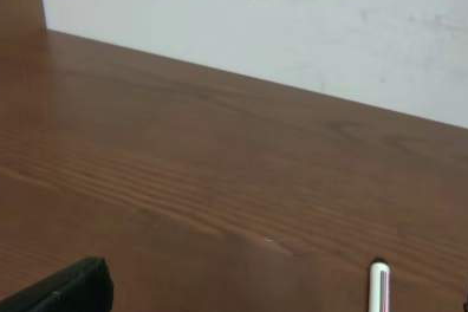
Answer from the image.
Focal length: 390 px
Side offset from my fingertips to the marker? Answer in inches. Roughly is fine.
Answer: right by 3
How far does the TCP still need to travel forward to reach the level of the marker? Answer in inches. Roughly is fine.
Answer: 7
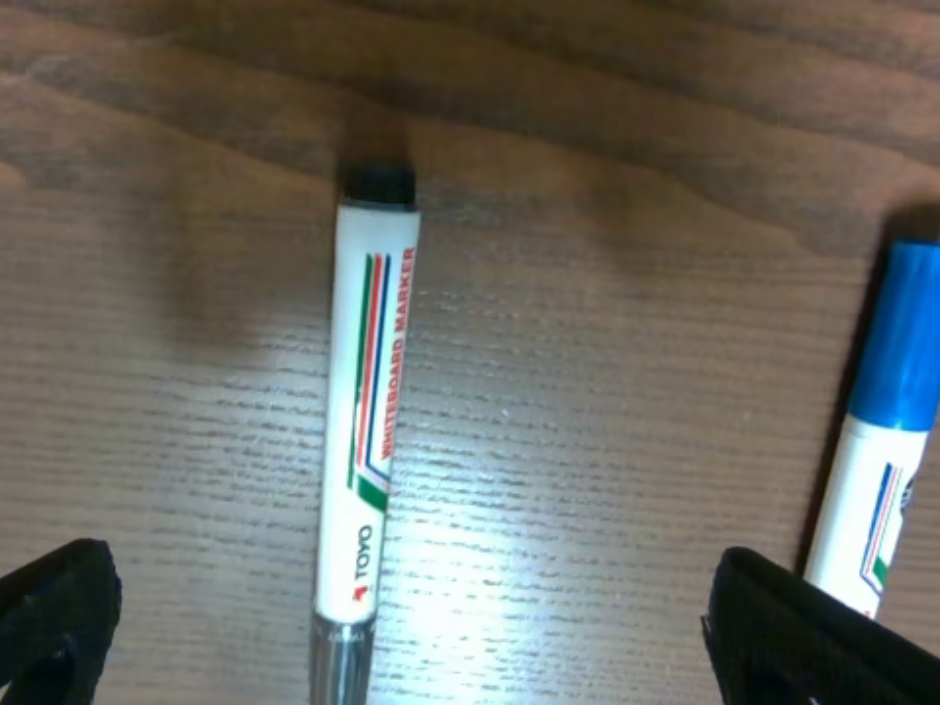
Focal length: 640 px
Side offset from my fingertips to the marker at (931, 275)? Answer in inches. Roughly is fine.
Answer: right by 4
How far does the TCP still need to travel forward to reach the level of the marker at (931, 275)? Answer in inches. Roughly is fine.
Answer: 2
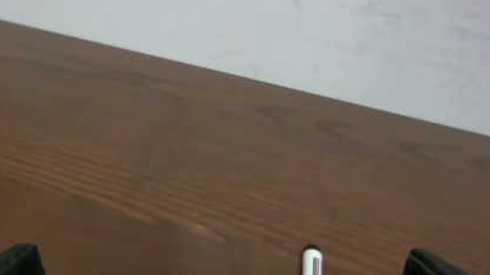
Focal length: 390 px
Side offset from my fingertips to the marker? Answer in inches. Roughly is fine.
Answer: right by 3
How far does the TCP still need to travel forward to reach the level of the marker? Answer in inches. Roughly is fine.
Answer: 6
